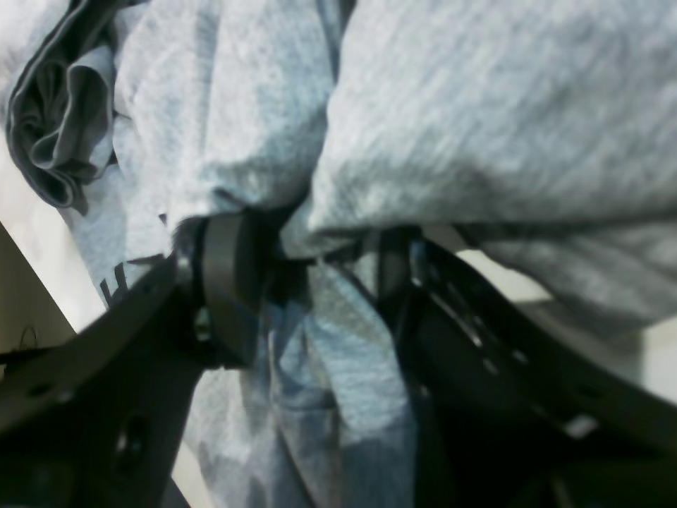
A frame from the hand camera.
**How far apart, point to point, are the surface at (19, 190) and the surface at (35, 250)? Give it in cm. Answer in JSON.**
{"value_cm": 5.0}

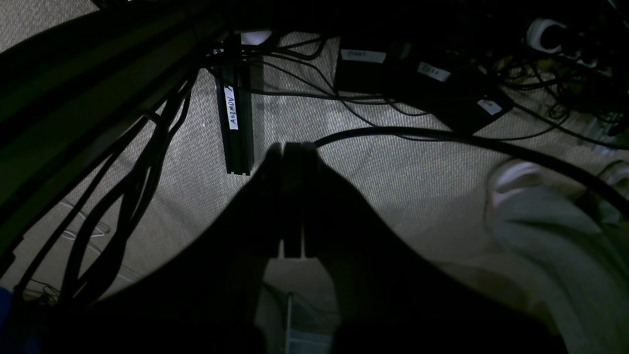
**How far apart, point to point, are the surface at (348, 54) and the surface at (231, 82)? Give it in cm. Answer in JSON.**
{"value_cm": 25.4}

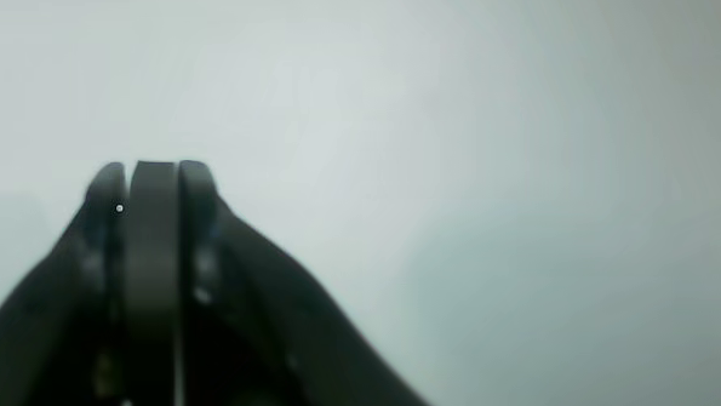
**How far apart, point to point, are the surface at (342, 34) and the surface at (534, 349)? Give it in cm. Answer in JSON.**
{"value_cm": 8.7}

